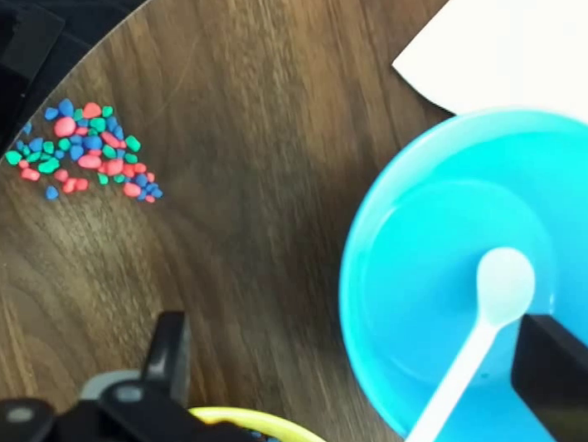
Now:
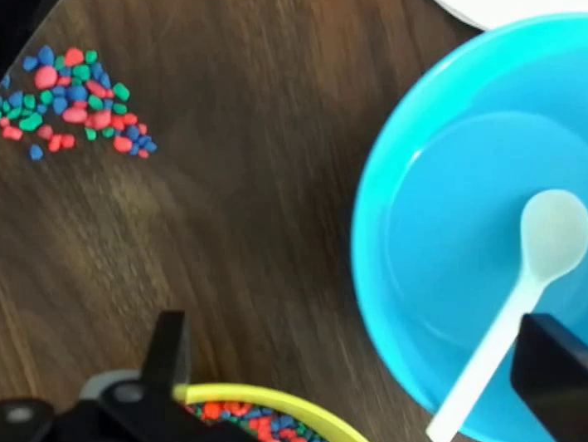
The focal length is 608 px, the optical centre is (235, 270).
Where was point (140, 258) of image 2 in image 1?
[142, 293]
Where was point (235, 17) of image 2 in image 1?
[238, 84]
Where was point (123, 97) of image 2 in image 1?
[135, 148]
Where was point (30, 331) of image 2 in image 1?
[34, 356]
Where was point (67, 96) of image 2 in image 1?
[83, 145]
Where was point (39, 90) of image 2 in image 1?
[58, 138]
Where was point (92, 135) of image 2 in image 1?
[104, 180]
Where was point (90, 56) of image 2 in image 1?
[107, 110]
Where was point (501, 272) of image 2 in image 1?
[460, 316]
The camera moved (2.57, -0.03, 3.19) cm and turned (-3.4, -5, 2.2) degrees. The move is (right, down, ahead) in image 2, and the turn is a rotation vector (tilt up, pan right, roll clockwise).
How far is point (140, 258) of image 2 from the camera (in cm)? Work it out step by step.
In image 1: (142, 293)
Lens distortion: small
Without the rotation = (142, 293) rotated by (3.4, 5, -2.2) degrees = (196, 259)
Shift in x = 196 - 140 = 56 px
Pixels from centre = 196 - 235 = -39 px
Depth = (focal length × move right - pixels from centre × move ahead) / shift = (608 × 2.57 - (-39) × 3.19) / 56 = (1562.56 - (-124.41)) / 56 = 1686.97 / 56 = 30.1 cm
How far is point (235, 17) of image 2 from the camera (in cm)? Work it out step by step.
In image 1: (238, 84)
Lens distortion: small
Without the rotation = (238, 84) rotated by (3.4, 5, -2.2) degrees = (284, 42)
Shift in x = 284 - 235 = 49 px
Pixels from centre = 284 - 235 = 49 px
Depth = (focal length × move right - pixels from centre × move ahead) / shift = (608 × 2.57 - 49 × 3.19) / 49 = (1562.56 - 156.31) / 49 = 1406.25 / 49 = 28.7 cm
